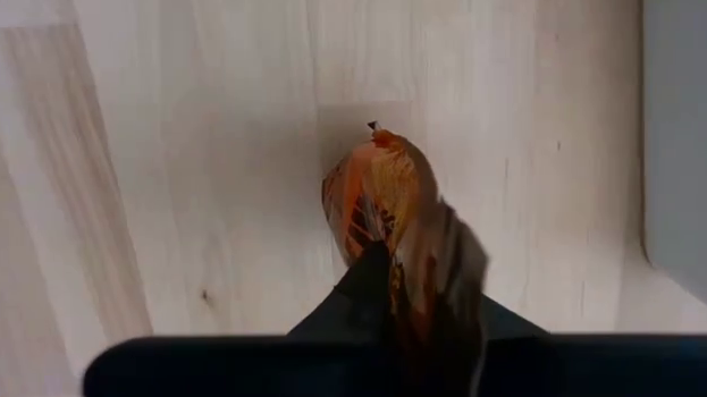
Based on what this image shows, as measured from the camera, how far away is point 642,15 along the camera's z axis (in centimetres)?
15.1

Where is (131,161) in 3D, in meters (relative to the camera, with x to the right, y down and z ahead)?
(-0.101, -0.017, 0.167)

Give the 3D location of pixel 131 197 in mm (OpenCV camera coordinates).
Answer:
(-104, 0, 171)

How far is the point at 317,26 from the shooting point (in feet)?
0.503

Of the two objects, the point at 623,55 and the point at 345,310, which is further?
the point at 623,55

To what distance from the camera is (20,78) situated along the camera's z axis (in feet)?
0.517

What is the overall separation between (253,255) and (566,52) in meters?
0.167

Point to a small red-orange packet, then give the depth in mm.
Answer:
(381, 204), 113 mm

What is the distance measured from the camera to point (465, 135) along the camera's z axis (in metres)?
0.164

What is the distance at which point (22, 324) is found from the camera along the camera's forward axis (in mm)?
188

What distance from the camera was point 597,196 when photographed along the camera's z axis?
0.171m

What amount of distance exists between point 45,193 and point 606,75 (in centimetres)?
25.8

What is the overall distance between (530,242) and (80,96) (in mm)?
216

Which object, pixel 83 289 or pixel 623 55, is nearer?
pixel 623 55

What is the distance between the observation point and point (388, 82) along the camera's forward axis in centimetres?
15.9

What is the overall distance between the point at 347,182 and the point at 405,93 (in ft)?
0.176

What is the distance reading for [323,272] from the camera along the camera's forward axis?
181 mm

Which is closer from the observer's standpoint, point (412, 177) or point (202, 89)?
point (412, 177)
